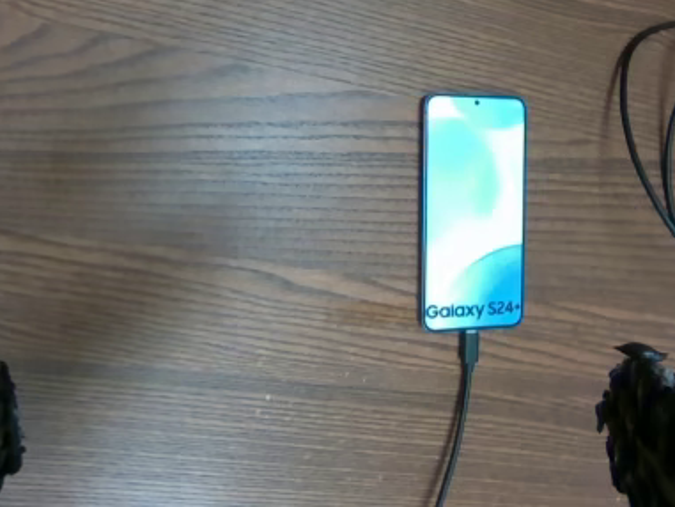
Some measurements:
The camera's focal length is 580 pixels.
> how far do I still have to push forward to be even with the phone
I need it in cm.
28.0
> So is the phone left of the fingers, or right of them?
right
